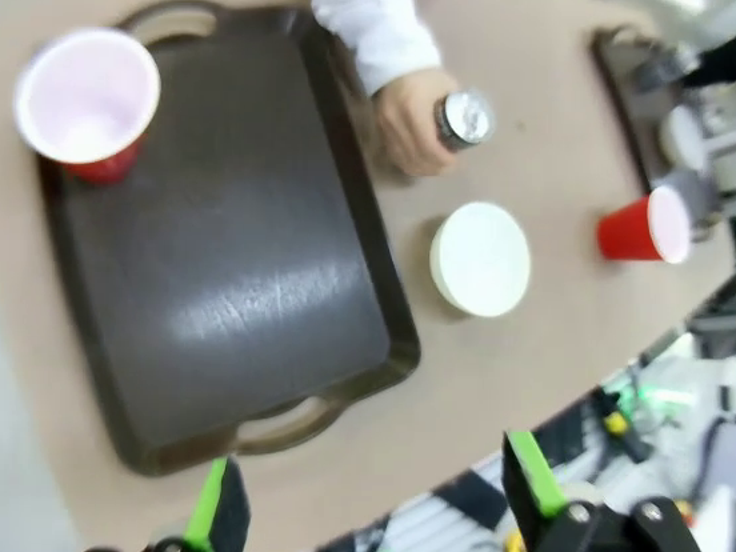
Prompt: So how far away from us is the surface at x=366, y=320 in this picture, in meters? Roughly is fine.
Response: Around 0.46 meters.

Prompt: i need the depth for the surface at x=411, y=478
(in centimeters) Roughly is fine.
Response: Around 46 centimeters.

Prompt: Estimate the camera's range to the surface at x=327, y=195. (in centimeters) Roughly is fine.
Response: Around 45 centimeters.

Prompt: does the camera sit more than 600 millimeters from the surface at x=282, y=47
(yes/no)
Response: No.

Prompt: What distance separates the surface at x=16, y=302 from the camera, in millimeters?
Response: Around 328 millimeters.

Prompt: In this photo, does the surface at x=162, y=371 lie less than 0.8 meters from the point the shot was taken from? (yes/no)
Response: Yes.

